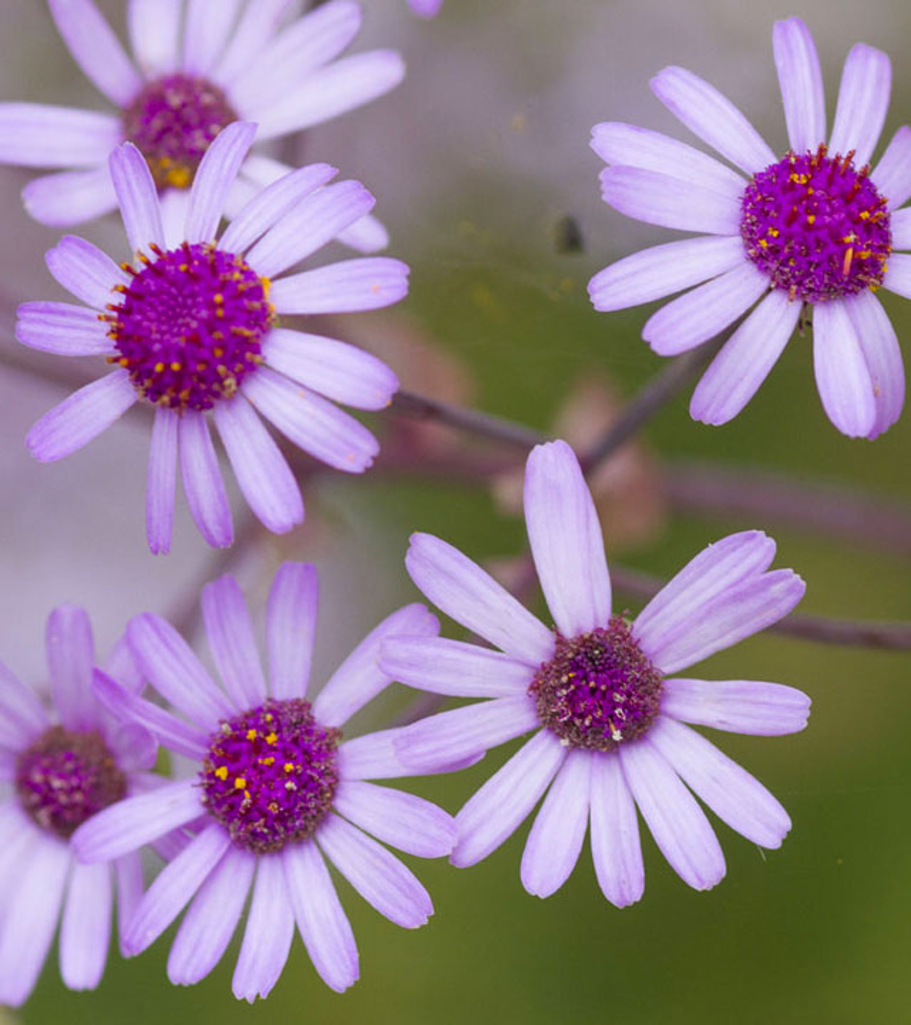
Q: Could you tell me the width of the dark purple flower center near (x=190, y=325)? Tell me briefly.
A: Best guess: 1.1 cm.
Q: Estimate the distance that separates the dark purple flower center near (x=190, y=325) and the purple-tipped petal near (x=565, y=540). Tell me briefly.
A: About 3.1 cm.
Q: Do you know how wide the purple-tipped petal near (x=565, y=540) is? Tell me briefly.
A: Just about 0.5 cm.
Q: What would the purple-tipped petal near (x=565, y=540) measure tip to tip? Answer in a sentence.
A: I make the purple-tipped petal near (x=565, y=540) about 1.3 cm.
